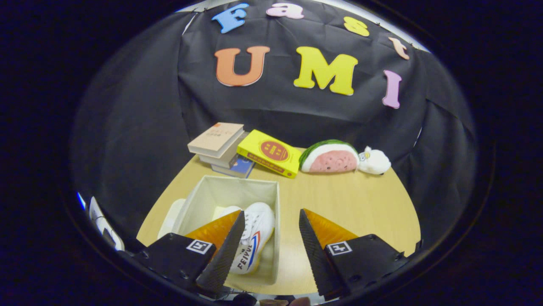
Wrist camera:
Question: How far is the watermelon-slice plush at pixel 329,157 from me, looking through this camera?
Answer: 48.5 cm.

Question: Judge whether the small white plush toy at pixel 373,161 lies more than 20 cm away from the camera.
Answer: Yes.

Question: How far away does the yellow book at pixel 269,153 sit from the point where this was shot?
Answer: 50.5 cm.

Question: How far into the scene is the round wooden desk at pixel 360,203, counting from the camera?
Answer: 37.9 cm.

